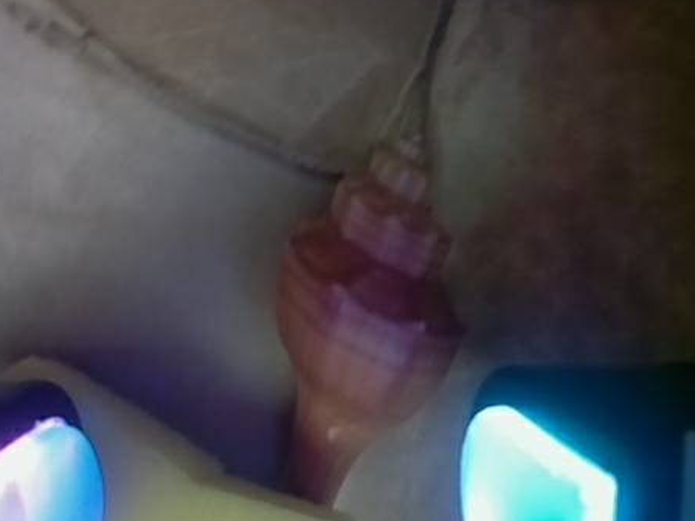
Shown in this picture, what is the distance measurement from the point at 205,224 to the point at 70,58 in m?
0.038

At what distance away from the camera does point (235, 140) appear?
0.300 ft

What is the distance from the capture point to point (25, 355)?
8.3 centimetres

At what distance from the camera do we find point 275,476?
3.89 inches

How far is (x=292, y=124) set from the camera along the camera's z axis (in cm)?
9.1

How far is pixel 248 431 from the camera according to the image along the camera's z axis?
9.7 cm

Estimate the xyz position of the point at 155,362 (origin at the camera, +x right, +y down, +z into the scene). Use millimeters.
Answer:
(-35, 19, 91)

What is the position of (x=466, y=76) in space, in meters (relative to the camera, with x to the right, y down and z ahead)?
(0.023, -0.035, 0.099)

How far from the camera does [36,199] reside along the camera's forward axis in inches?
3.20

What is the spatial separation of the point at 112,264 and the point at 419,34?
73 mm

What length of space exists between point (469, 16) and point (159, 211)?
0.070m

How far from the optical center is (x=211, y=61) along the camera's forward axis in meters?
0.086

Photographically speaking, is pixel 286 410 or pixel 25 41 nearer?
pixel 25 41

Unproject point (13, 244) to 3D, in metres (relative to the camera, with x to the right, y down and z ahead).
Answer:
(-0.058, -0.003, 0.081)

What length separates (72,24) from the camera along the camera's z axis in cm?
7.9

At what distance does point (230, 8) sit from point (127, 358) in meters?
0.066

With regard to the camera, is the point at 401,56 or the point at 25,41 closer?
the point at 25,41

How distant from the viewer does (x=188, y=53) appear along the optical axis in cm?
8.4

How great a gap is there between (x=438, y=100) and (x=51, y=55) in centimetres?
7.1
